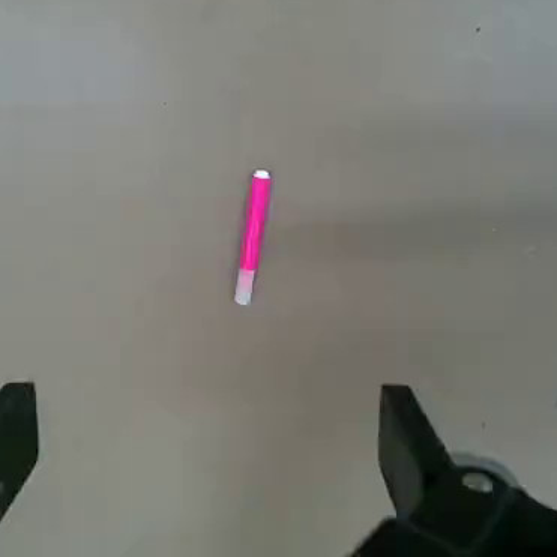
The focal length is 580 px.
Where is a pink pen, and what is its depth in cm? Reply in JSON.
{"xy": [252, 234], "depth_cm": 55.9}
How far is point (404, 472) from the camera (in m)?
0.114
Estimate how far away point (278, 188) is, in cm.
56.3
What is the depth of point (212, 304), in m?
0.582
